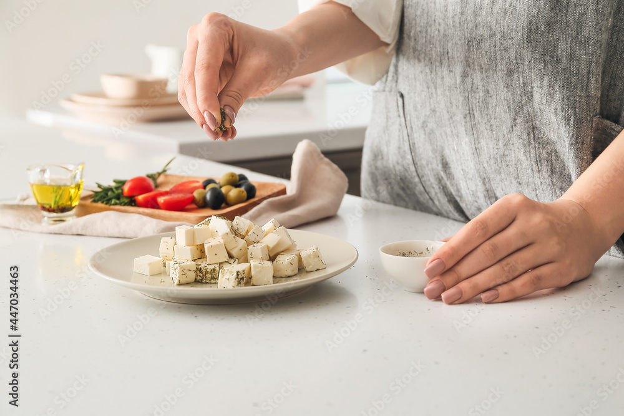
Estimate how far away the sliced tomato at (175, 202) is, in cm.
117.0
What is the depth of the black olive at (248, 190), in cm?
122.7
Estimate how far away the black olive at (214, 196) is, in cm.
116.3
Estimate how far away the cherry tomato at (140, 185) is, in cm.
124.5
